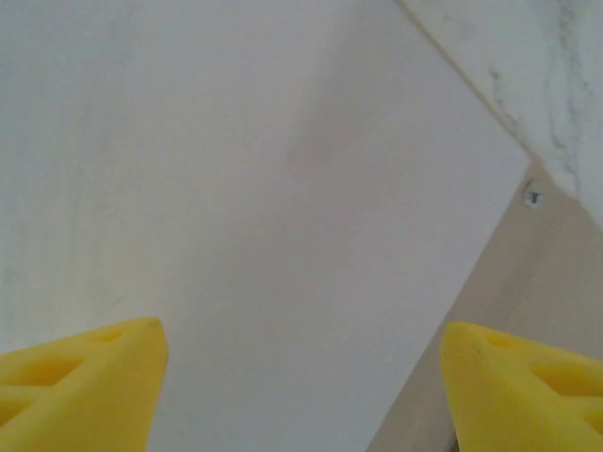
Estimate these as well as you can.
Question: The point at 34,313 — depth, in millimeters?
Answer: 95 mm

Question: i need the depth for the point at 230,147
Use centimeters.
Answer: 10.8 cm

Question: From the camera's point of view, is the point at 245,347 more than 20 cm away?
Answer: Nope

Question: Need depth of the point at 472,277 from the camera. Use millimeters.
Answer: 155 mm

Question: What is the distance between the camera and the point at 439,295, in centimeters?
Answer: 14.9 cm

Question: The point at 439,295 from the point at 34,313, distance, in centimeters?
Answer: 13.7 cm

